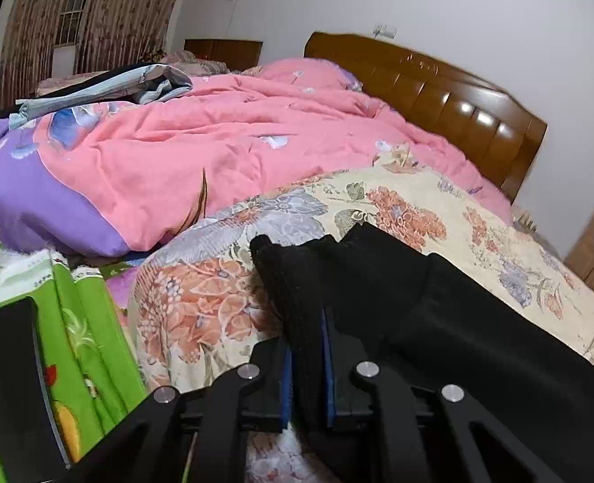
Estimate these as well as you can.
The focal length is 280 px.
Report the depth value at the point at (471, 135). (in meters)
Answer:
1.331
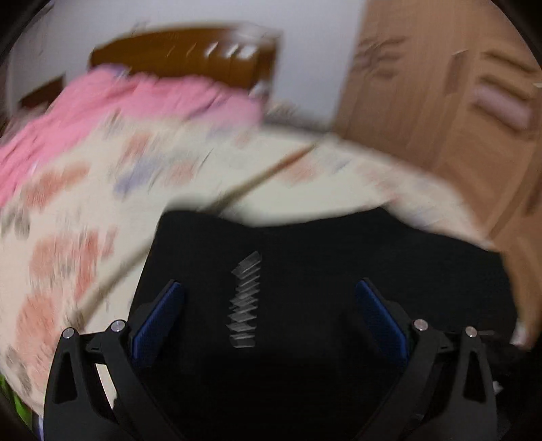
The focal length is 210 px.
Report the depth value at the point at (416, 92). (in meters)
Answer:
0.657
